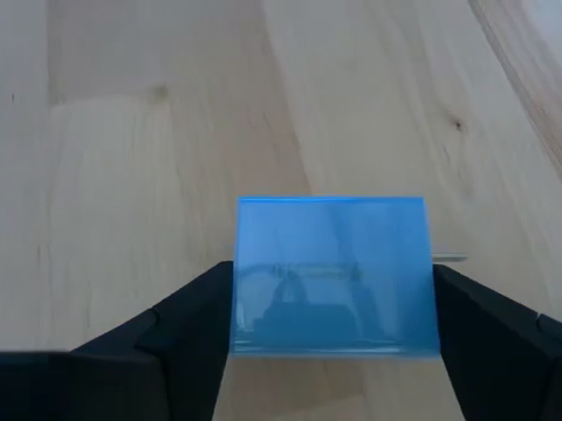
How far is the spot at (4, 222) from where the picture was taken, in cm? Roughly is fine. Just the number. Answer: 14
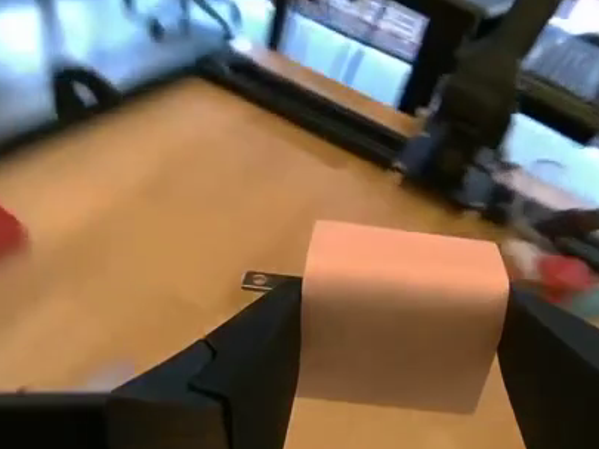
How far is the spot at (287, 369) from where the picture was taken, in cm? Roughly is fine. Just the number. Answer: 9
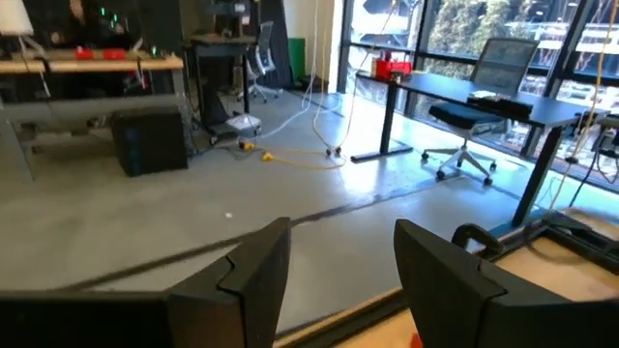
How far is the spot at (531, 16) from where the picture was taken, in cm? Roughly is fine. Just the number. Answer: 296
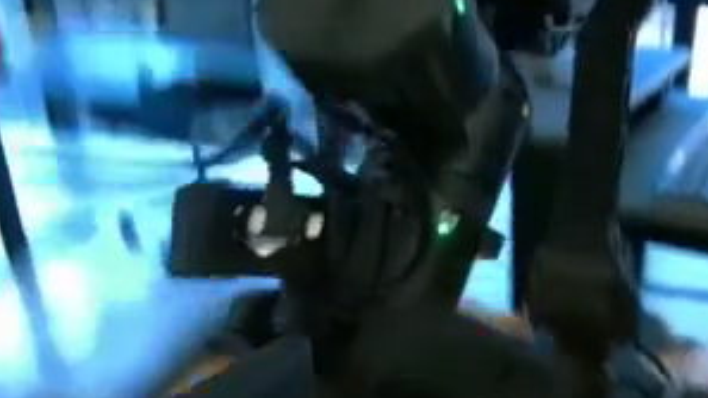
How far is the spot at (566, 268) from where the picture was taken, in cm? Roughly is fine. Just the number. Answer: 58
